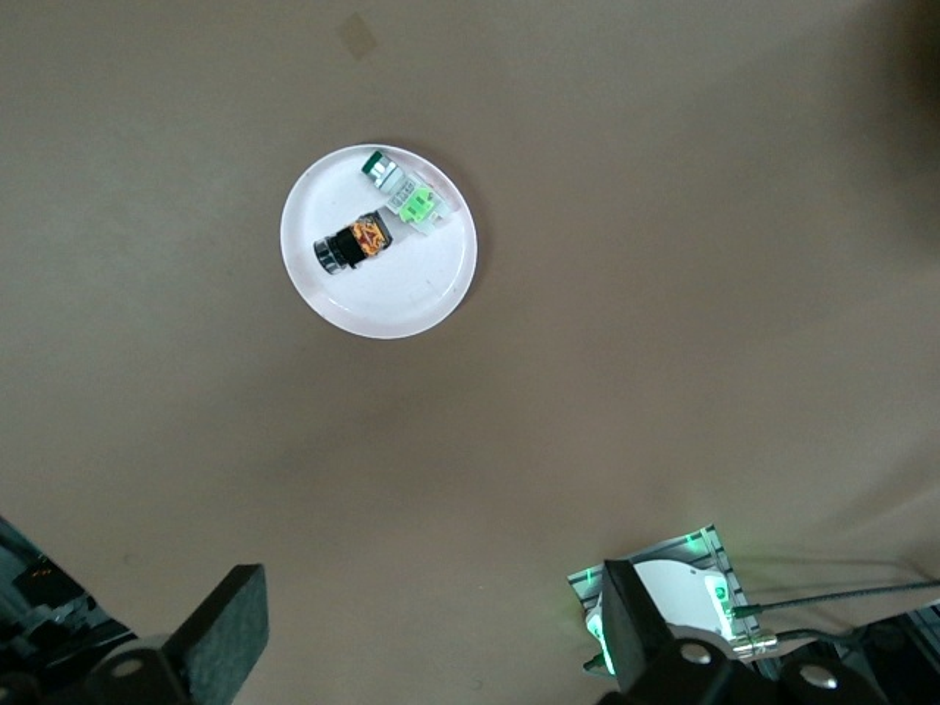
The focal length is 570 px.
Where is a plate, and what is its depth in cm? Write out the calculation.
Position in the image: (400, 293)
Edge pixels: (281, 241), (475, 241)
Size in the image = 475 - 281 = 194 px
True size: about 18.4 cm
Distance from the camera = focal length * true size / size in the image = 570 * 18.4 / 194 = 54.1 cm
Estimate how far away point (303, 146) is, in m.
0.514
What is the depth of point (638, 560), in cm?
70.5
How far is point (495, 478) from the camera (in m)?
0.659
